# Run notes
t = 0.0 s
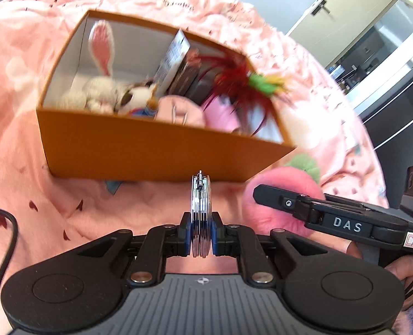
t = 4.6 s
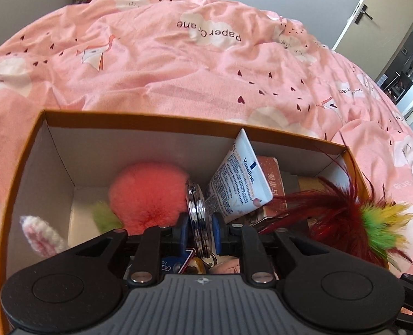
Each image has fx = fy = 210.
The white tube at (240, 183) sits 15.7 centimeters from the camera.
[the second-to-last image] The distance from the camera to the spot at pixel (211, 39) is 30.3 centimeters.
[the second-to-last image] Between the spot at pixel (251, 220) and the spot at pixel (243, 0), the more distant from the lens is the spot at pixel (243, 0).
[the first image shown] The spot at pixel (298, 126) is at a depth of 37.8 centimeters.
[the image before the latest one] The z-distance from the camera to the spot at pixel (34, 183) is 16.3 centimeters.
